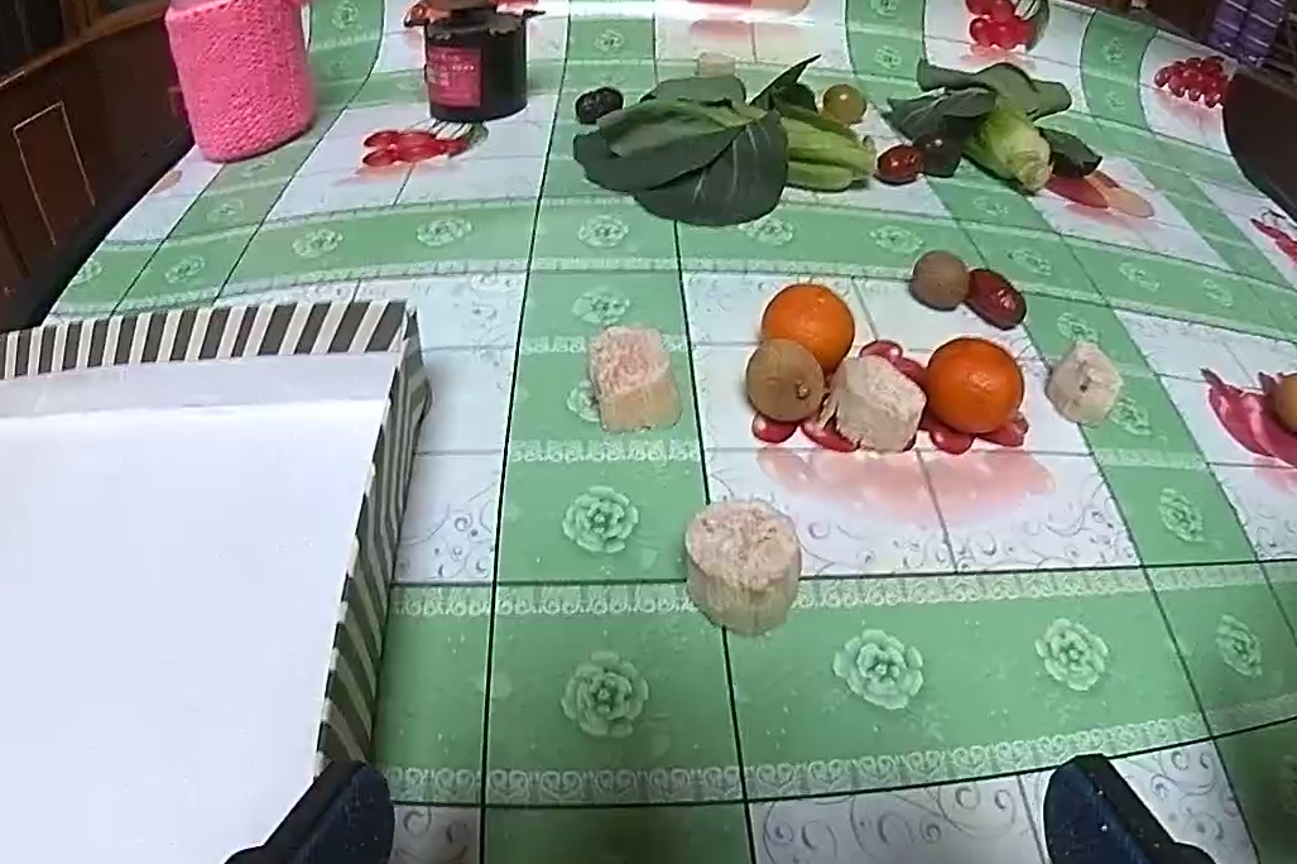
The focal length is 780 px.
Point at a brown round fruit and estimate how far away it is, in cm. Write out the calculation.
Pixel: (786, 379)
Edges: (785, 340), (785, 421)
Size in pixels = 421 − 340 = 81 px
Physical size ≈ 2.5 cm
Depth = focal length × physical size ÷ size in pixels = 780 × 2.5 ÷ 81 = 24.1 cm
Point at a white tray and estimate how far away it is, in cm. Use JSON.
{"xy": [62, 545], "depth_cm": 18.3}
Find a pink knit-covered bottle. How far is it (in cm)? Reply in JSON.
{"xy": [238, 25], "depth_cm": 27.9}
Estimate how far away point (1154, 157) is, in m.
0.466
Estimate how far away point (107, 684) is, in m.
0.160
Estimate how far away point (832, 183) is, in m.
0.338
